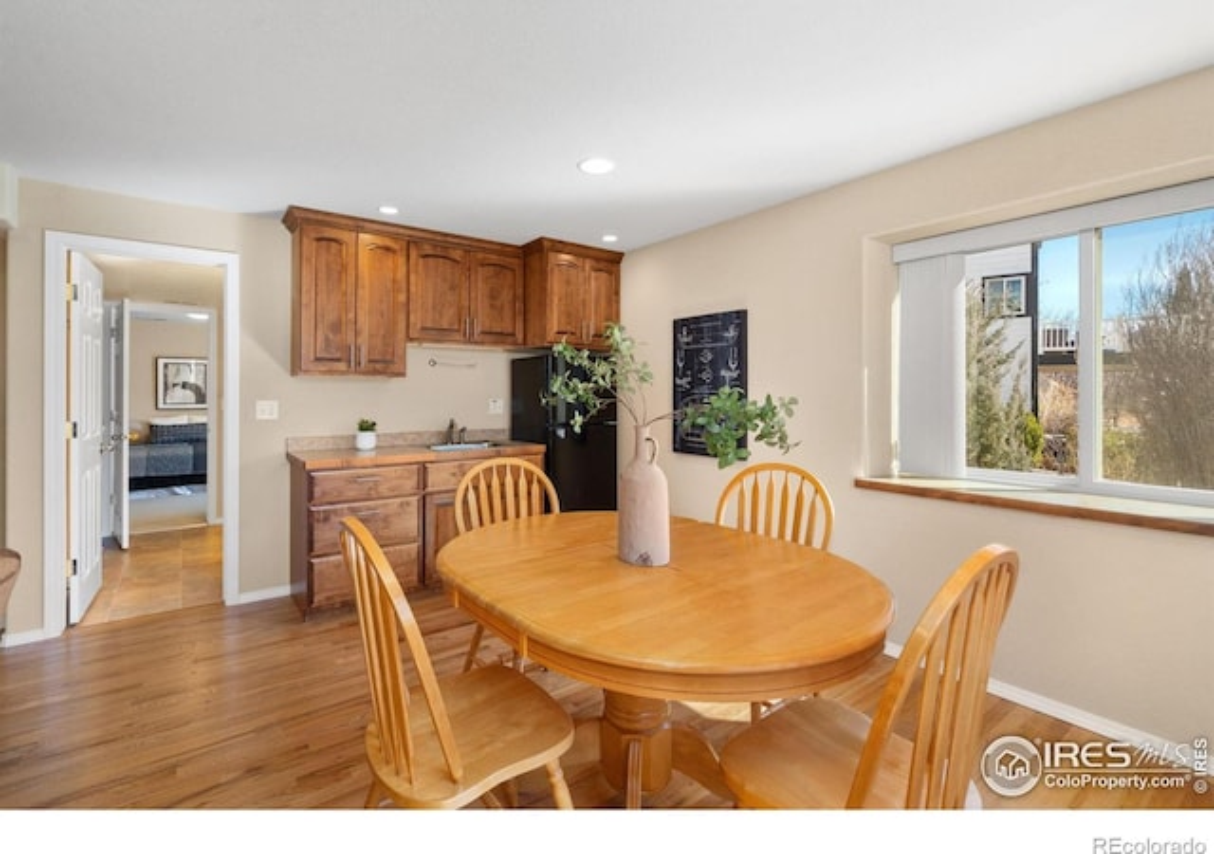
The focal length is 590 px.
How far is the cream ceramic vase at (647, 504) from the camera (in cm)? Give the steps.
Opposite edges: (645, 426), (645, 567)
Physical span ~ 39.7 cm
Span in the image = 567 - 426 = 141 px
Depth = focal length * physical span / span in the image = 590 * 39.7 / 141 = 166.1 cm
